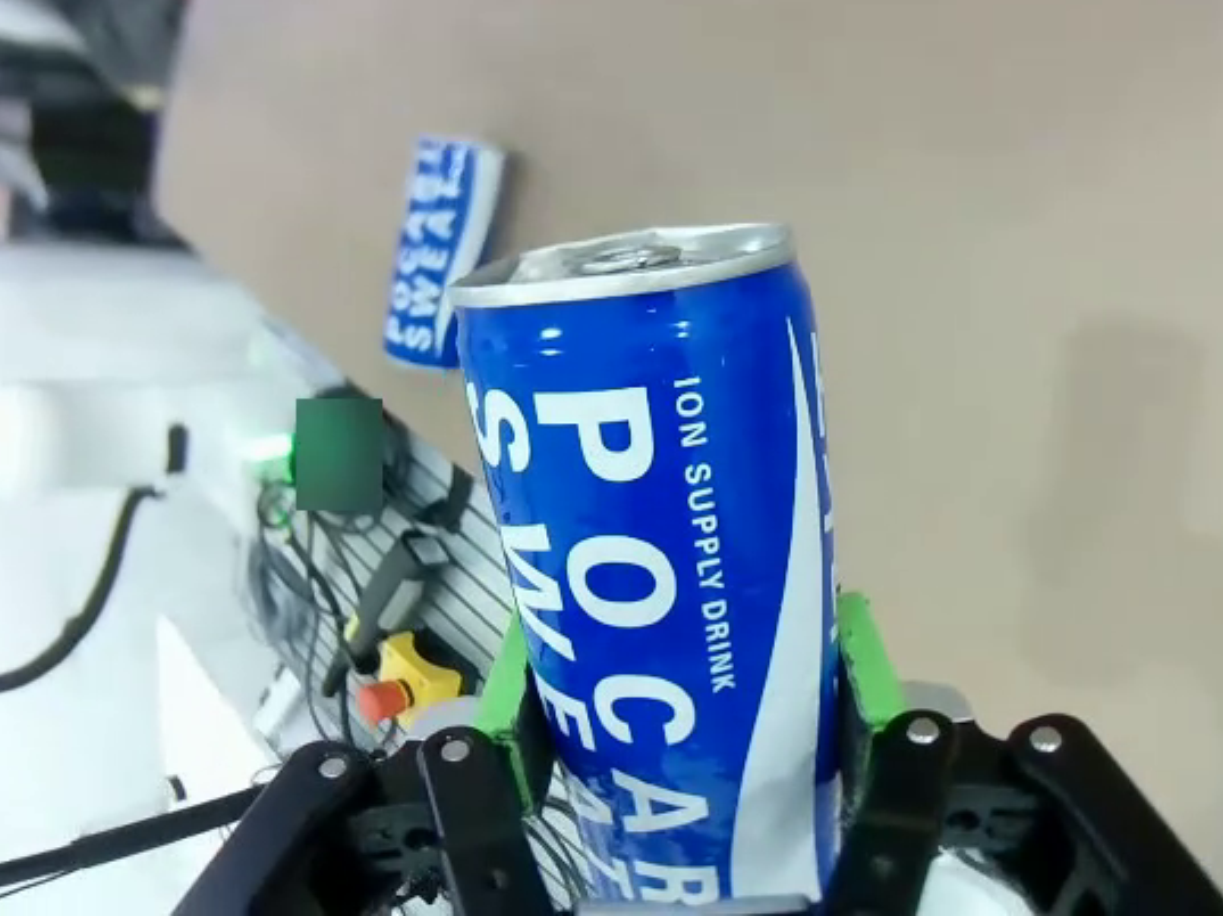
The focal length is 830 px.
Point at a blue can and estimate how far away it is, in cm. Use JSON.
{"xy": [643, 370], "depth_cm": 9.2}
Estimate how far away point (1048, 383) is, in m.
0.30
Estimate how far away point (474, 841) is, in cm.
8.4
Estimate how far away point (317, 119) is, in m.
0.59
